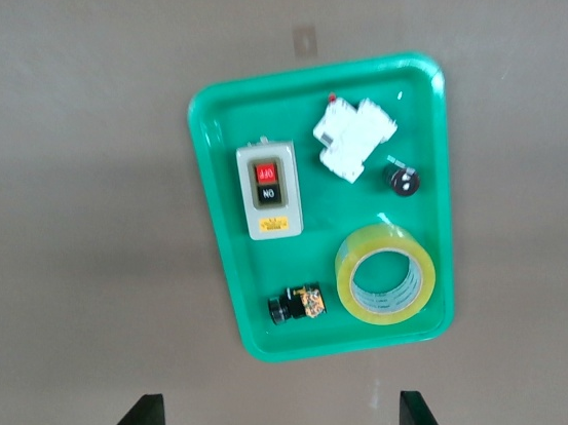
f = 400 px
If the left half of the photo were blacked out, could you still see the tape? Yes.
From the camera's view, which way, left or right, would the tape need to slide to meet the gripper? Left.
